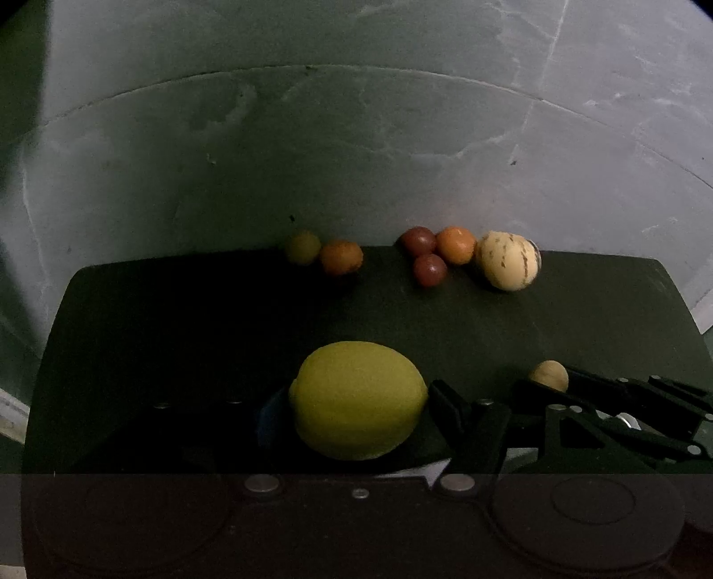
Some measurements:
(1) Does the photo show a yellow lemon? Yes or no?
Solution: Yes
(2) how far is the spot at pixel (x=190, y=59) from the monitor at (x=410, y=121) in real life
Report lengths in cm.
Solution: No monitor visible
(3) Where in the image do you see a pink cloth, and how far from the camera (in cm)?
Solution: Not in frame
(4) Locate the dark mat with one point.
Solution: (x=178, y=321)
(5) Find a tan fruit. Give the pixel, then the depth in cm.
Solution: (x=549, y=375), 16.1 centimetres
(6) Give me the range from the camera to the spot at pixel (x=346, y=41). Report lengths in cm.
Solution: Approx. 13.0 centimetres
